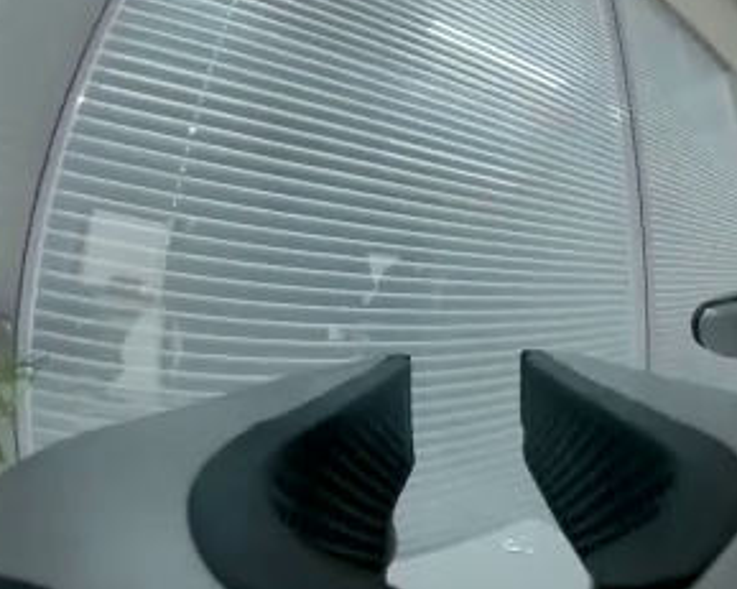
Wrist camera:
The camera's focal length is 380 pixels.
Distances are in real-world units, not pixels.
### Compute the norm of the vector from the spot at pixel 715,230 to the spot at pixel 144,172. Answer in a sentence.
Taking depth into account, the spot at pixel 715,230 and the spot at pixel 144,172 are 1.495 meters apart.

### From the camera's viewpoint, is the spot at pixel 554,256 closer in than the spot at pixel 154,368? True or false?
false

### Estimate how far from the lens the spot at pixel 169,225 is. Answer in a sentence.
The estimated depth of the spot at pixel 169,225 from the camera is 0.459 meters.

